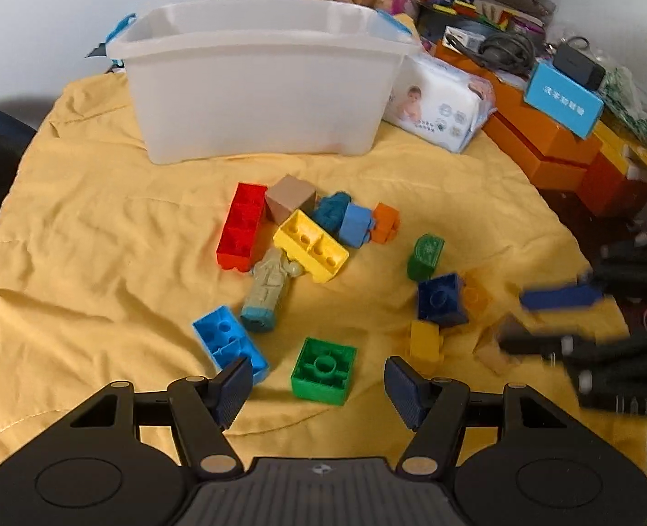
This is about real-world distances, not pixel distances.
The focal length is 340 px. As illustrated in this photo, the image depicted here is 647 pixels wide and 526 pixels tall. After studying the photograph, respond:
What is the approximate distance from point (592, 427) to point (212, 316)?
29.8 cm

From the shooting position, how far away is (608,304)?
10.53 inches

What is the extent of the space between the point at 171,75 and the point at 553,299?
1.088 feet

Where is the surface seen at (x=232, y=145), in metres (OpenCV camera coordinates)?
(-0.089, -0.117, 0.315)

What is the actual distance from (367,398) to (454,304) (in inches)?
3.29

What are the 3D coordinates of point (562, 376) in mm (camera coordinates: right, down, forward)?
(195, 88, 214)

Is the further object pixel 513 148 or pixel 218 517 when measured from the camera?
pixel 513 148

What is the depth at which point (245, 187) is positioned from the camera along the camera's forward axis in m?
0.265

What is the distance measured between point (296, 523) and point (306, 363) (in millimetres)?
151

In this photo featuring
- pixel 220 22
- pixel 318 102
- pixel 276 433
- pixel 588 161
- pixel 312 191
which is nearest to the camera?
pixel 276 433

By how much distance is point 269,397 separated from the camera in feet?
0.609

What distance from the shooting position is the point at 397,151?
368 mm

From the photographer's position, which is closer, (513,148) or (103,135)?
(103,135)

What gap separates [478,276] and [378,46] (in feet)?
0.686

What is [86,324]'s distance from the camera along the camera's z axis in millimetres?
188

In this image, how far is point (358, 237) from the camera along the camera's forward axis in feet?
0.862

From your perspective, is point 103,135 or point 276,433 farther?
point 103,135

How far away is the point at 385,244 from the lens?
278mm

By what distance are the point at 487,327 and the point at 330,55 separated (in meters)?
0.251

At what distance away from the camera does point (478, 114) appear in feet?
1.124

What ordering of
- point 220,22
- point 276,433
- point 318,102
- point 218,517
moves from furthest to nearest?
point 220,22, point 318,102, point 276,433, point 218,517

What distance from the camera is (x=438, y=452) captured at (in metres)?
0.061

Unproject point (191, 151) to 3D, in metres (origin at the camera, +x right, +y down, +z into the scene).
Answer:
(-0.131, -0.113, 0.309)
